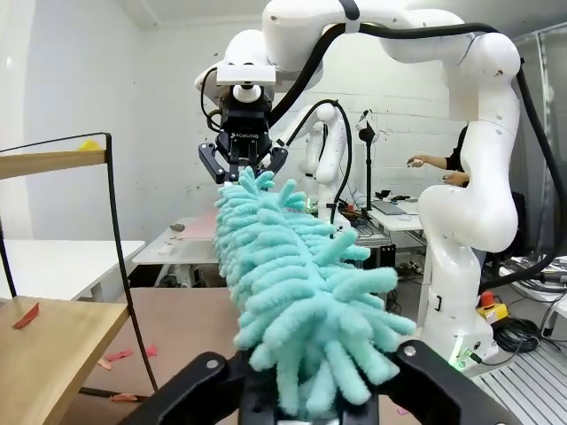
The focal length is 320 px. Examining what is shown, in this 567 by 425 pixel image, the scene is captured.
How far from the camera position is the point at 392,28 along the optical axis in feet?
1.48

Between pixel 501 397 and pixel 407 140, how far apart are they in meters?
3.21

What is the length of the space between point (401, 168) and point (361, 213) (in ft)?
5.14

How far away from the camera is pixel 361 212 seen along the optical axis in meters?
2.10

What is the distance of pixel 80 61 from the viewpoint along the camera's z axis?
1.68 meters

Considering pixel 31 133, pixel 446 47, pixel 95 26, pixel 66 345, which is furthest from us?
pixel 95 26

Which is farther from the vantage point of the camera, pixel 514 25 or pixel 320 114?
pixel 514 25

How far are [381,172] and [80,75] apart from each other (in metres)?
2.96

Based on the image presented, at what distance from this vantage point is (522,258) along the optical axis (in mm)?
889

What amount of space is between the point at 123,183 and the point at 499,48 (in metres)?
2.88

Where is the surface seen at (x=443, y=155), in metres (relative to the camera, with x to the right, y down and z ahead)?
(1.786, -0.856, 3.368)

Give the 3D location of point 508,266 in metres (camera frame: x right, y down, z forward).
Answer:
(0.699, 0.122, 0.852)

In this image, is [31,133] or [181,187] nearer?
[31,133]

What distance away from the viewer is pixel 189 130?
2996 mm

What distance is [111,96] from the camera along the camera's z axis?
2.25m

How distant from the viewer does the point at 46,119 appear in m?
1.42

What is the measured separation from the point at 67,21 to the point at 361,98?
2.80 metres

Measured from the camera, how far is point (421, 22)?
0.45 m

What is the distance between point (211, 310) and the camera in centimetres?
65.0

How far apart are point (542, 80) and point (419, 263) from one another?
8.336 ft

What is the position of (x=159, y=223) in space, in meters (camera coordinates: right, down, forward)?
(-1.368, -0.056, 3.152)

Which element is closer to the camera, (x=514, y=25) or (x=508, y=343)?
(x=508, y=343)

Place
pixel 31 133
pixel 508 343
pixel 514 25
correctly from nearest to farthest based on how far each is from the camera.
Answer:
1. pixel 508 343
2. pixel 31 133
3. pixel 514 25
